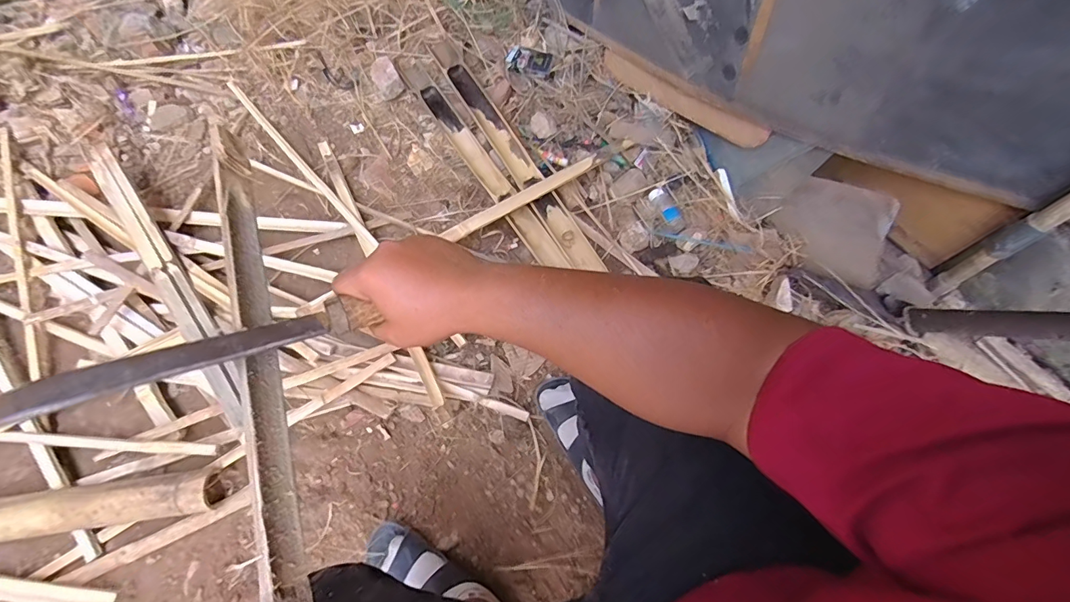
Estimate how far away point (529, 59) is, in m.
1.049
